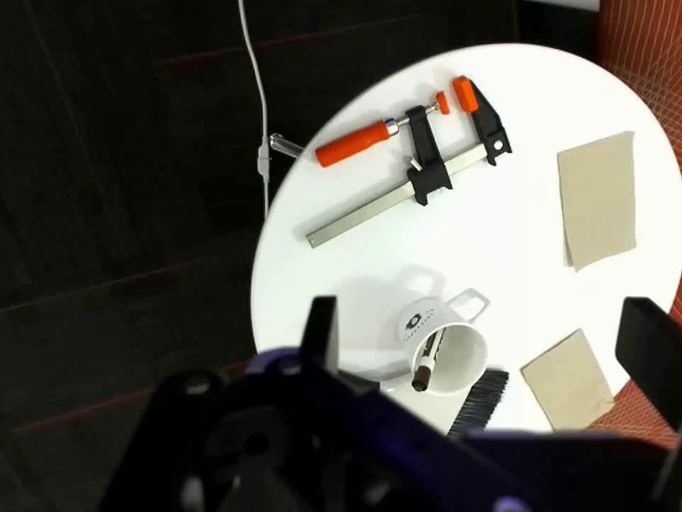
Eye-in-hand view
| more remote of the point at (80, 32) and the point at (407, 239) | The point at (80, 32). |
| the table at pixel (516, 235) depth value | 64.4 cm. |
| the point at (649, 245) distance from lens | 68.7 cm. |
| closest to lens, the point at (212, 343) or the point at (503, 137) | The point at (503, 137). |
